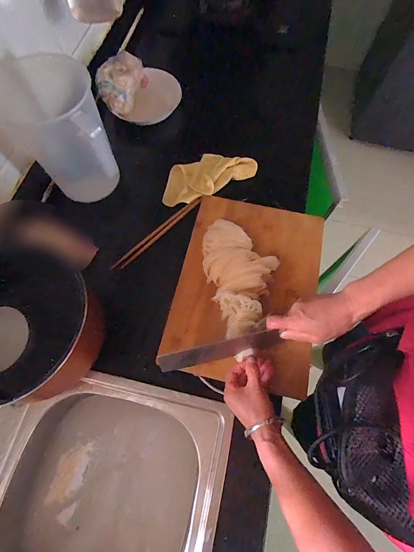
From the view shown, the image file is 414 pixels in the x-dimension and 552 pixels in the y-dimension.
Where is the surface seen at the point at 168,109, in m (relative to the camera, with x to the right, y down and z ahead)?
(-0.092, -0.397, 0.675)

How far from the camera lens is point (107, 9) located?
500 millimetres

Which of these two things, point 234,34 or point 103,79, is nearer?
point 103,79

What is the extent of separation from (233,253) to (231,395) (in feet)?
0.800

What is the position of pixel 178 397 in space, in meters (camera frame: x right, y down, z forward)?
(-0.048, 0.205, 0.477)

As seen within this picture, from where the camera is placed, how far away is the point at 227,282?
50.9 centimetres

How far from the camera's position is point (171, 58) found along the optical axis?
932 millimetres

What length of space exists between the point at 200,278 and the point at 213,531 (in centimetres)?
38.5

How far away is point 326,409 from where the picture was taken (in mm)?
332

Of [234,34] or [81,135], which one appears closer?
[81,135]

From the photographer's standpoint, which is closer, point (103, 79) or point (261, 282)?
point (261, 282)

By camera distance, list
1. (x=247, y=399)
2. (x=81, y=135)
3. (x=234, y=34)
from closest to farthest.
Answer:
(x=247, y=399) < (x=81, y=135) < (x=234, y=34)

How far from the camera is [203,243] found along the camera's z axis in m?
0.543

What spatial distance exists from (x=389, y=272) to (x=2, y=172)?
67.4 centimetres

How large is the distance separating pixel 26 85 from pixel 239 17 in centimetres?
62.2

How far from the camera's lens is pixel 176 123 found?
0.700 metres

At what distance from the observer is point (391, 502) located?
0.275 meters

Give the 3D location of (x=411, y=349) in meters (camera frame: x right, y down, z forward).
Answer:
(0.186, 0.067, 0.256)

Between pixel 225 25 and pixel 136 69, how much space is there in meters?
0.338

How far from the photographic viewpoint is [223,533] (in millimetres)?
412

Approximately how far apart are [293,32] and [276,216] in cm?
56.9

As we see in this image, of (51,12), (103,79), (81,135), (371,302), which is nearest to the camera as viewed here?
(371,302)

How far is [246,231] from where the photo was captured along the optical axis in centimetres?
57.8
